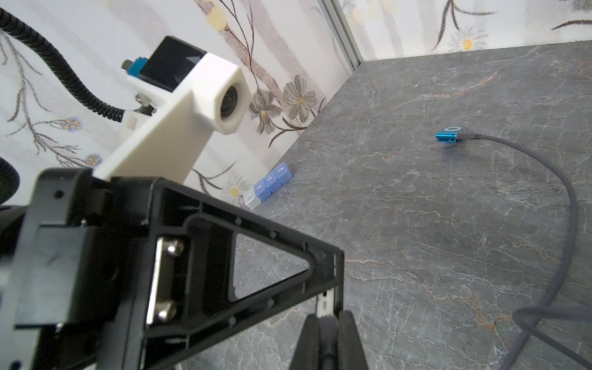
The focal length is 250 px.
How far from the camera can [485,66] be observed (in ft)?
1.27

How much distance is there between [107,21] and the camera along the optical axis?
473 millimetres

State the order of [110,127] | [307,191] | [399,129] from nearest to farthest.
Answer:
[399,129] → [307,191] → [110,127]

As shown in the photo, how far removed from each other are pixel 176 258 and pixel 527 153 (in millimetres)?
349

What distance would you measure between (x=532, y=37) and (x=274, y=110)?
0.53 m

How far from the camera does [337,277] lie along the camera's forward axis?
0.10 metres

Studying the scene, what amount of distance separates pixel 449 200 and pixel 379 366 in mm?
194

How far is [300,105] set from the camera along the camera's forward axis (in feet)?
2.32

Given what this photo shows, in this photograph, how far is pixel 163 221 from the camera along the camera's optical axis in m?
0.10

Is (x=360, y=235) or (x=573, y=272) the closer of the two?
(x=573, y=272)

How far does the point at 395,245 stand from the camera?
1.011 ft

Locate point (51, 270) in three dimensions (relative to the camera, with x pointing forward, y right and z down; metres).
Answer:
(0.080, -0.068, 0.023)

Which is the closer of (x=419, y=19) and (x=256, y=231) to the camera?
(x=256, y=231)

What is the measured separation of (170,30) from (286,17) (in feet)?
0.86

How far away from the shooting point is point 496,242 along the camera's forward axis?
0.789 ft

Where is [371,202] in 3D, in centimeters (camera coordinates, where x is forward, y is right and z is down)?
(37.0, 11.5, 2.4)

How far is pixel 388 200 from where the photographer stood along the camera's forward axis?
352 mm

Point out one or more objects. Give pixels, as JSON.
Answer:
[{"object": "grey cable", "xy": [326, 361]}]
